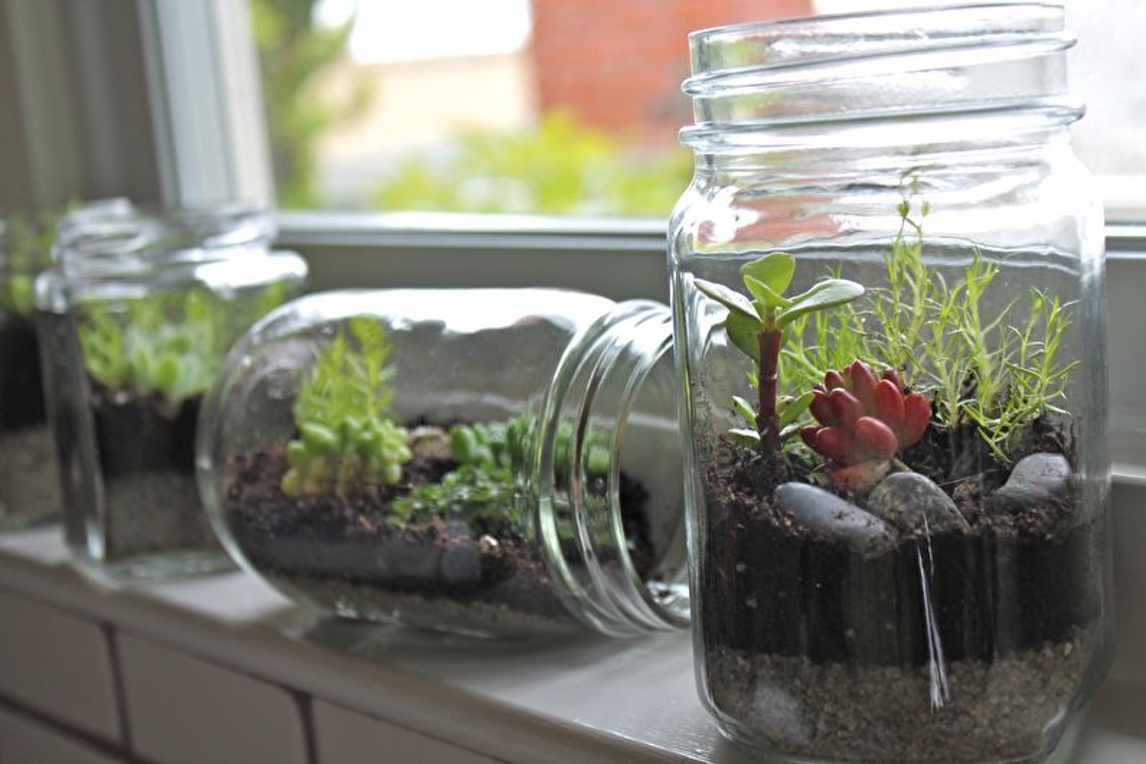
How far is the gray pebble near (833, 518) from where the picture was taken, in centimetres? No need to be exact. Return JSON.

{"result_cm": 46}

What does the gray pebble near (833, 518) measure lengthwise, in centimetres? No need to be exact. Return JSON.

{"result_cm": 3}

